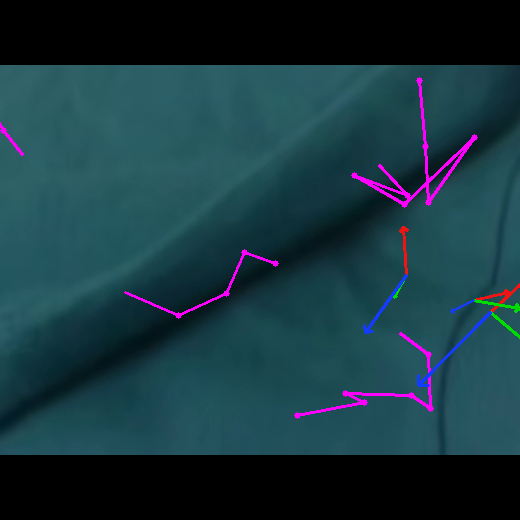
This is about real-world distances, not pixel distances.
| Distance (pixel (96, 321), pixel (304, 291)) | 5.6 centimetres. |
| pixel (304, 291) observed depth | 30.2 centimetres. |
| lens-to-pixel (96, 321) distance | 31.5 centimetres. |
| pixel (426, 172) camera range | 31.2 centimetres. |
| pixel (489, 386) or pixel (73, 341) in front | Pixel (489, 386). |
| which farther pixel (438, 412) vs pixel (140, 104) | Pixel (140, 104). |
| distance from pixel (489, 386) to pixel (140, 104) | 15.4 centimetres. |
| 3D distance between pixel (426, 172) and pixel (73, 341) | 10.1 centimetres. |
